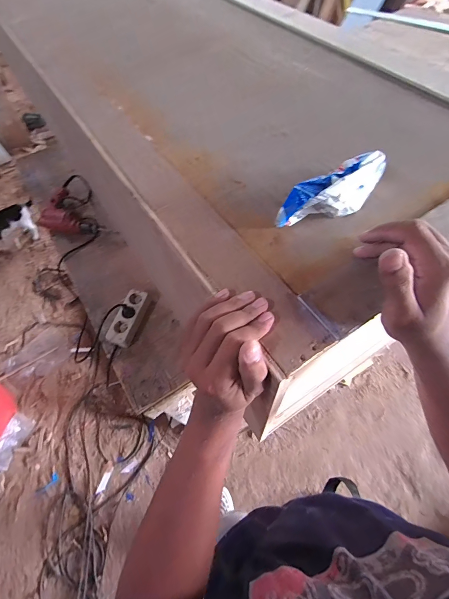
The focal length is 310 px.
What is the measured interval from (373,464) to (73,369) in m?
1.581

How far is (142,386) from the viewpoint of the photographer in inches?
31.09

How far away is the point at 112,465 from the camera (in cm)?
145.8

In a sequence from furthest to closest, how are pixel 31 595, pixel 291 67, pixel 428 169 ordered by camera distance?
pixel 31 595 → pixel 291 67 → pixel 428 169

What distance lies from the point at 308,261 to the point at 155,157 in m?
0.282

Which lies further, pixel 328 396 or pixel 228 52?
pixel 328 396

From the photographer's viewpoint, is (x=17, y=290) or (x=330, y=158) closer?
(x=330, y=158)

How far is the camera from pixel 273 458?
1446 mm

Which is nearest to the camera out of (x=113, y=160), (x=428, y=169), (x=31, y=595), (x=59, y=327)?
(x=428, y=169)

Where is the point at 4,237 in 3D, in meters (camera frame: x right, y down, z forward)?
(-1.562, -0.444, 2.200)

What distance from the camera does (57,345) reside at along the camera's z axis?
5.888ft

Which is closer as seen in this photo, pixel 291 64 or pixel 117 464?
pixel 291 64

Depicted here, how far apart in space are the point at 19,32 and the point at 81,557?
181.5 centimetres

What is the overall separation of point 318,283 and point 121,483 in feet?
4.893

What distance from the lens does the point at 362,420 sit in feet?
4.996

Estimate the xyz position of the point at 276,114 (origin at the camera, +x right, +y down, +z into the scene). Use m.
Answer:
(0.085, -0.303, 0.507)

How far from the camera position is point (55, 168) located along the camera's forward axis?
1.314 metres

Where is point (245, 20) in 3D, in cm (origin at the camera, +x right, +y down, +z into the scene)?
(4.7, -63.1, 70.0)

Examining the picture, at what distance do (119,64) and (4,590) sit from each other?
1.926 metres

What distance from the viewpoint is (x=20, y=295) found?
200.3 cm

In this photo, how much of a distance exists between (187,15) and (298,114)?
51.2cm

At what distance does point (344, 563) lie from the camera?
0.977 feet

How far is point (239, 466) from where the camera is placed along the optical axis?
1431 mm
